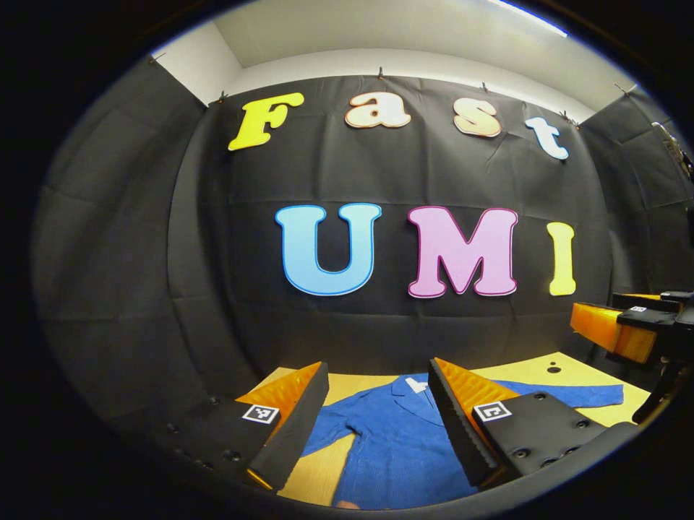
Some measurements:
The camera is separated from the spot at (260, 365) by 30.7 in.
The photo places the spot at (429, 300) at a depth of 25.9 in.
In this image, the depth of the spot at (303, 377) is roughly 4.6 in.
The distance between the lens and the spot at (196, 350) is 27.2 in.
The distance from the camera to the spot at (401, 308) is 26.6 in.
Relative to the camera, the spot at (525, 307) sits at a depth of 23.4 in.
The spot at (423, 339) lies at roughly 26.2 in from the camera.
